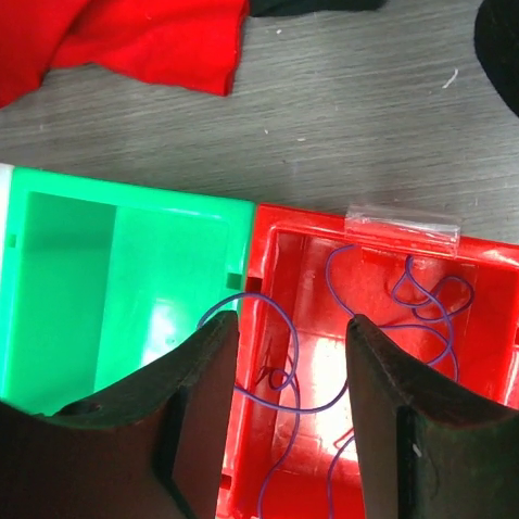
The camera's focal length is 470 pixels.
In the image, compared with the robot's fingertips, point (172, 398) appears lower.
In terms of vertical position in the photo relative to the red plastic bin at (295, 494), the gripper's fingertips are further up.
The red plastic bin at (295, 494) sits 158mm from the gripper's fingertips.
